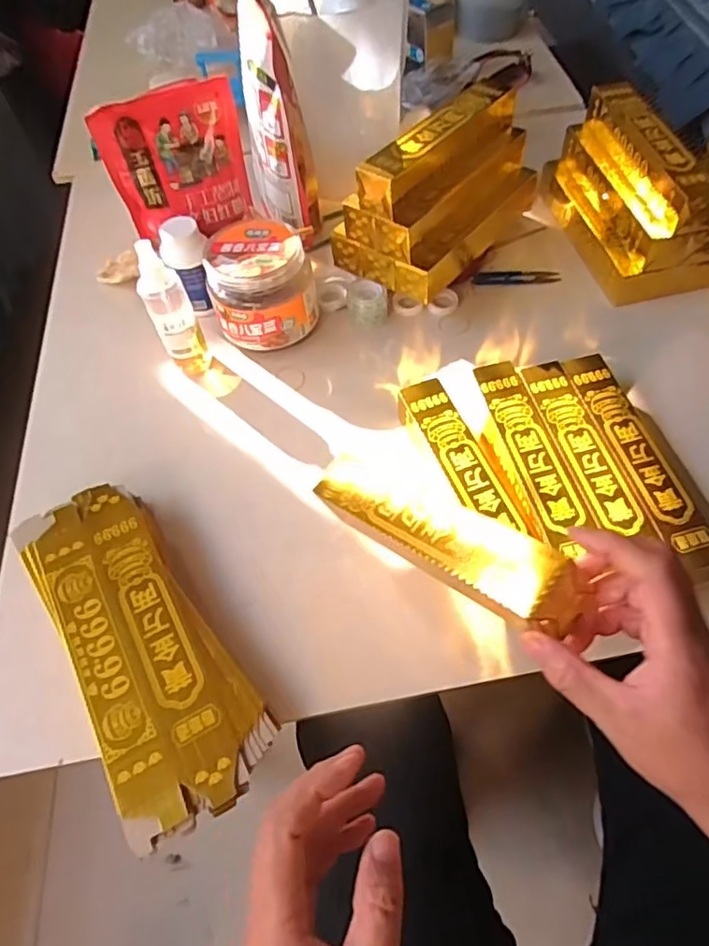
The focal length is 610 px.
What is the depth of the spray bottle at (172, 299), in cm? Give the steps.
Opposite edges: (137, 241), (201, 375)
True span ≈ 14.7 cm
Apparent span = √((201 − 137)² + (375 − 241)²) = 148 px
Depth = focal length × true span ÷ apparent span = 610 × 14.7 ÷ 148 = 60.6 cm
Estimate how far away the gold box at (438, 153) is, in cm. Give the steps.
Opposite edges: (495, 84), (369, 210)
True span ≈ 18.9 cm
Apparent span = √((495 − 369)² + (210 − 84)²) = 178 px
Depth = focal length × true span ÷ apparent span = 610 × 18.9 ÷ 178 = 64.8 cm
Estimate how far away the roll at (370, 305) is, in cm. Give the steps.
Opposite edges: (365, 279), (365, 326)
True span ≈ 5.4 cm
Apparent span = 326 − 279 = 47 px
Depth = focal length × true span ÷ apparent span = 610 × 5.4 ÷ 47 = 70.1 cm
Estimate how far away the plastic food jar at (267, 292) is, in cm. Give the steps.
Opposite edges: (261, 218), (261, 352)
True span ≈ 14.4 cm
Apparent span = 352 − 218 = 134 px
Depth = focal length × true span ÷ apparent span = 610 × 14.4 ÷ 134 = 65.6 cm
